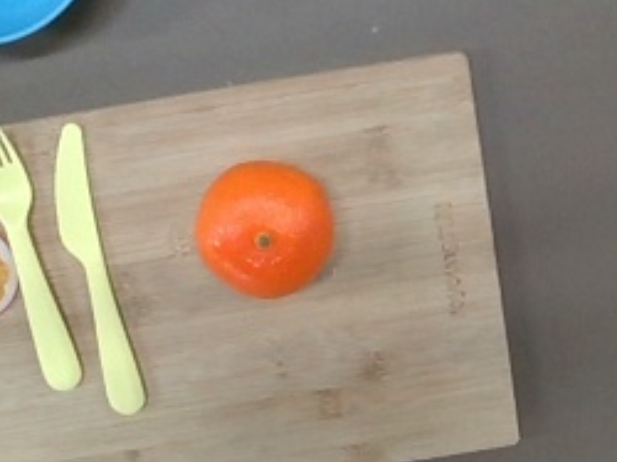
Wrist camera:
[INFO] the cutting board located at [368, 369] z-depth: 56.8 centimetres.
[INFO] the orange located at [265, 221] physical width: 7.2 centimetres.
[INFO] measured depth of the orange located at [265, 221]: 49.7 centimetres.
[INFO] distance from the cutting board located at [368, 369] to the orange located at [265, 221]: 12.7 centimetres.
